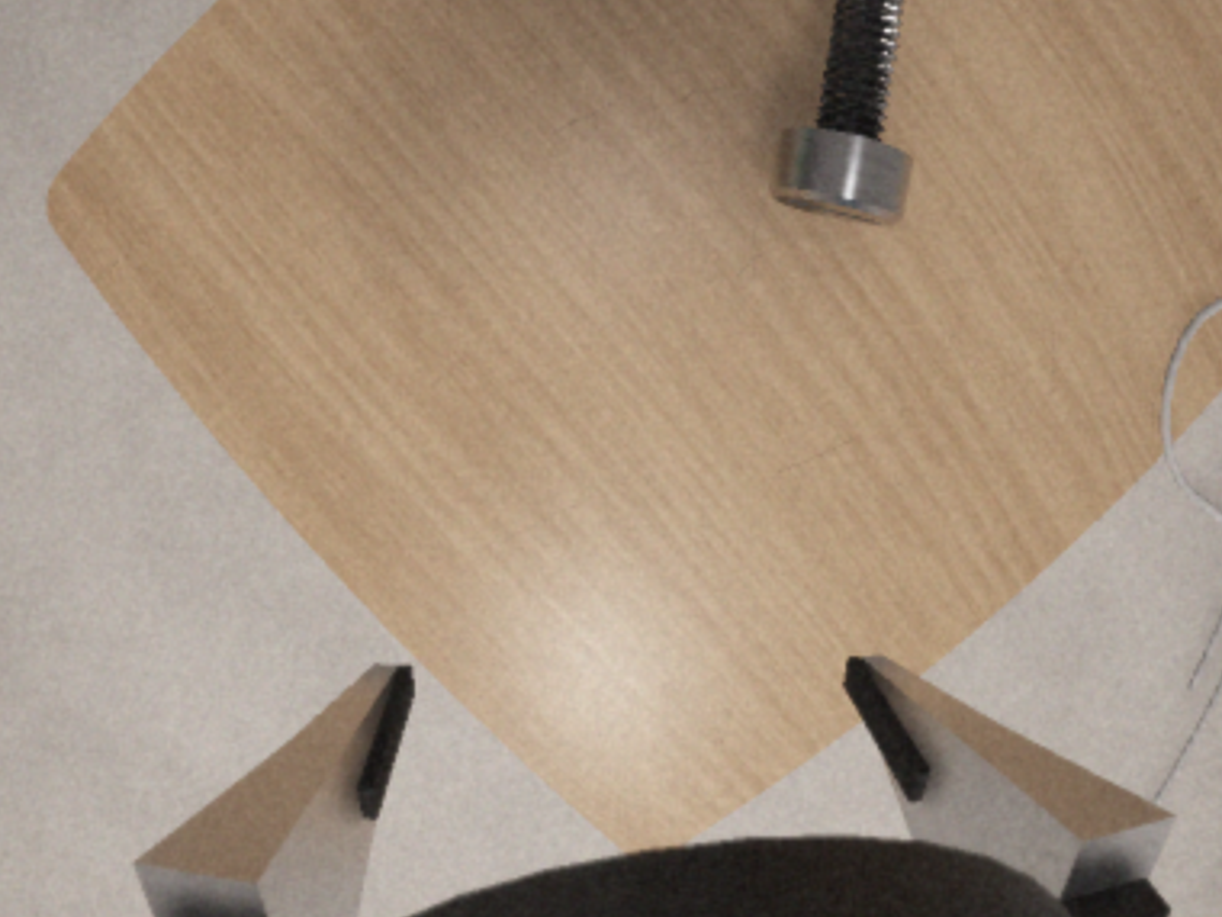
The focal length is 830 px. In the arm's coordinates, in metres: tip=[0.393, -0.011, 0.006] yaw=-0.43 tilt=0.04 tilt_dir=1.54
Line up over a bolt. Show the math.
Bolt: at (863, 43)
Going straight down, the gripper lands at: (611, 513)
Gap right in the image ≈ 0.052 m
Gap up in the image ≈ 0.109 m
Image right, in the arm's axes = (cos(yaw), sin(yaw)) = (cos(-0.43), sin(-0.43)) = (0.909, -0.417)
Image up, in the arm's axes = (-sin(yaw), cos(yaw)) = (0.417, 0.909)
Move = gap right × image right + gap up × image up = 0.052 × (0.909, -0.417) + 0.109 × (0.417, 0.909) = (0.093, 0.077) m
Target = tip + move = (0.393, -0.011) + (0.093, 0.077) = (0.486, 0.066) m
Length of the move = √(0.093² + 0.077²) = 0.121 m
Lined up before the move (within 0.02 m)? 0.121 ≥ 0.02, so no
